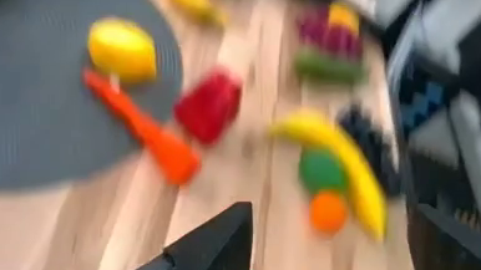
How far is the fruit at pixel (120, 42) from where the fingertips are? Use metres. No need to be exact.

Roughly 0.38 m.

